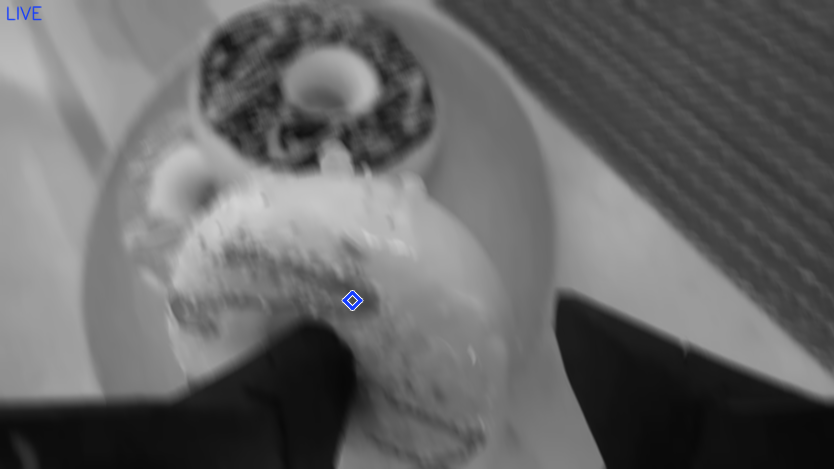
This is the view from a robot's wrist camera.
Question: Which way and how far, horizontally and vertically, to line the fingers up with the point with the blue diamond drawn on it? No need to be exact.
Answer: It needs 23 mm to the left and 16 mm up.

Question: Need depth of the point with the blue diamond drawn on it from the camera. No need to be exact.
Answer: Looks like 82 mm.

